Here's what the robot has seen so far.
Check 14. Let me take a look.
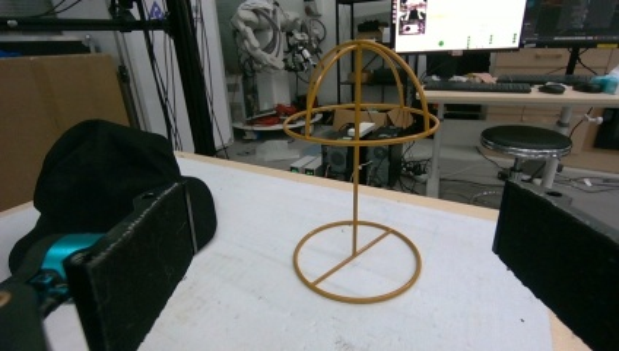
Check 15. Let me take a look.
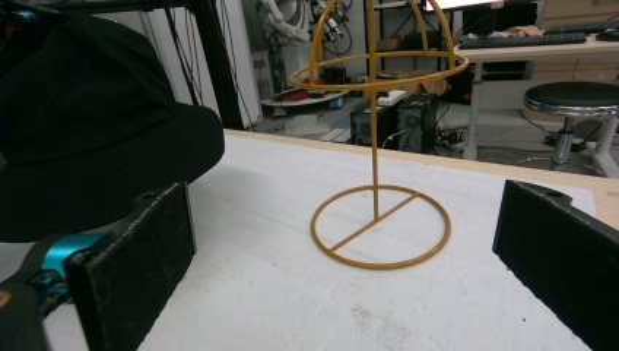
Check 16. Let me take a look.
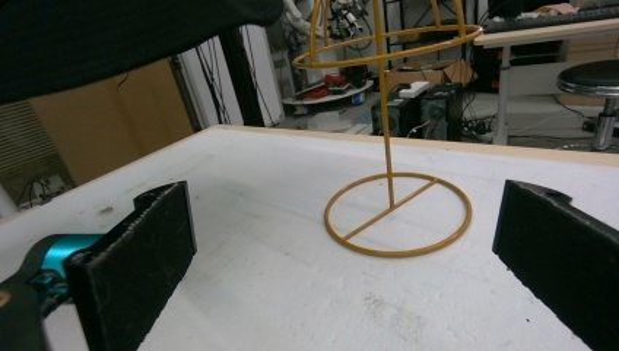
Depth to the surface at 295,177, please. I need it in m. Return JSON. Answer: {"value_m": 0.48}
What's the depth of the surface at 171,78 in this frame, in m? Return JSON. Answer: {"value_m": 2.18}
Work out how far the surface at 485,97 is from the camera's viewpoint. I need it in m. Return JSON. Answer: {"value_m": 2.41}
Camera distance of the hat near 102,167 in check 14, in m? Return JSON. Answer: {"value_m": 0.39}
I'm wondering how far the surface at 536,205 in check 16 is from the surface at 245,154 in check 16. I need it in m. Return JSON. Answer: {"value_m": 0.57}
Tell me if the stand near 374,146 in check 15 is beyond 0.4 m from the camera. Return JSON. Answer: {"value": false}
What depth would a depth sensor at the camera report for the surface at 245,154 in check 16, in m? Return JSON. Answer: {"value_m": 0.61}
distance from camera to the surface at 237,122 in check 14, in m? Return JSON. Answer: {"value_m": 3.41}
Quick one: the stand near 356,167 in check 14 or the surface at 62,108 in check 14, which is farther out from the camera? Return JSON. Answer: {"value": "surface at 62,108 in check 14"}
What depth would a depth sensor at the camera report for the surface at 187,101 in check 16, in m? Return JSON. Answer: {"value_m": 2.29}
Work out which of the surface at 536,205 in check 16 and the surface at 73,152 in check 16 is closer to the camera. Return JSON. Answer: {"value": "surface at 536,205 in check 16"}
